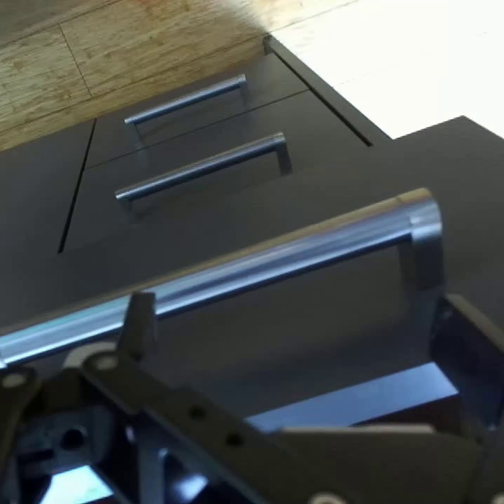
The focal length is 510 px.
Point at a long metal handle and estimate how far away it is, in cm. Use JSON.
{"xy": [229, 85], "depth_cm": 70.6}
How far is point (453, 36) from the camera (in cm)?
98.3
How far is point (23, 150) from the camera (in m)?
0.884
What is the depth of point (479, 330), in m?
0.134
